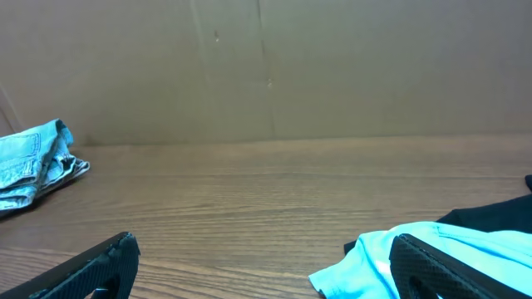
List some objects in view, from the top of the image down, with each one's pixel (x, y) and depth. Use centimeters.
light blue cloth: [35, 162], 52.5 cm
black cloth: [515, 214], 32.3 cm
light blue cloth: [505, 257], 27.2 cm

